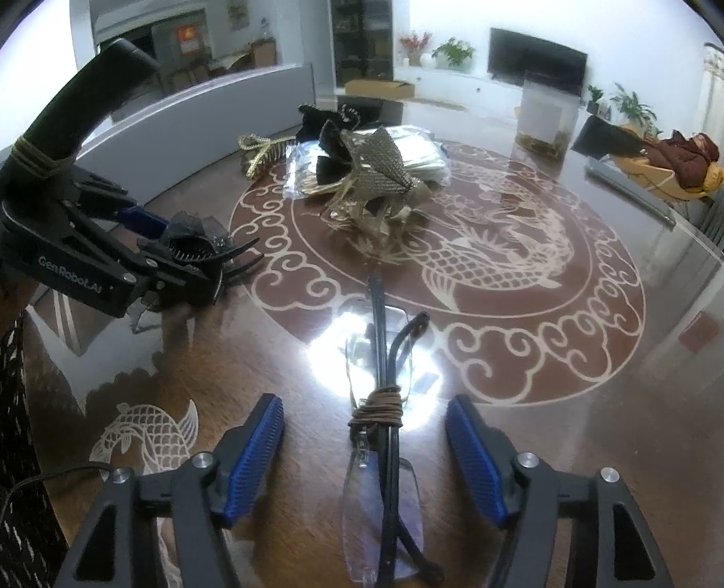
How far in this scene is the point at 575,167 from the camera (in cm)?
33.6

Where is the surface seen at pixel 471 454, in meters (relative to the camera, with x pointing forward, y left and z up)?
(0.084, -0.036, -0.051)

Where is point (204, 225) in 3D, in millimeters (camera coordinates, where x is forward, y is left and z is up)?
(187, 109, 50)

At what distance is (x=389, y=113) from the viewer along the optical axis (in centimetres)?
35.9

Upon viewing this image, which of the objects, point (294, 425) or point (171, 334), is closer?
point (294, 425)

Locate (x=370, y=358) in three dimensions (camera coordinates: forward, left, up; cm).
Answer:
(14.4, -0.4, -3.1)

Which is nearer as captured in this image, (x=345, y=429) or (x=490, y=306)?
(x=345, y=429)

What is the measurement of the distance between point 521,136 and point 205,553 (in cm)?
51.5

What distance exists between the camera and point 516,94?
2.067m

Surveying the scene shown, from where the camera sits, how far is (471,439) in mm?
87

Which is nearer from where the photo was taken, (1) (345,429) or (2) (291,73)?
(1) (345,429)

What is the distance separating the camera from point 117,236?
9.88 inches

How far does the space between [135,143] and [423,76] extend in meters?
3.171

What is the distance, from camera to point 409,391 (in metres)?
0.132

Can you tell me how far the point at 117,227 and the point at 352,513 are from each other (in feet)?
1.216

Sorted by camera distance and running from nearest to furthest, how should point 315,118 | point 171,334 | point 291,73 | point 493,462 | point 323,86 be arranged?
1. point 493,462
2. point 171,334
3. point 315,118
4. point 291,73
5. point 323,86

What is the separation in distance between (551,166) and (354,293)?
34.5 centimetres

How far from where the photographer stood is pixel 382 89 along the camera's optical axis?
2467mm

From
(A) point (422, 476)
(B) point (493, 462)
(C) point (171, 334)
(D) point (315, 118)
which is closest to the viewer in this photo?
(B) point (493, 462)

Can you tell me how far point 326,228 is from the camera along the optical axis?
21.9 centimetres

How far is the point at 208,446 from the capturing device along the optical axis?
11.3cm

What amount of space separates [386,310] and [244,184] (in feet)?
0.723

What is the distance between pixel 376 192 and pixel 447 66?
3.208 meters
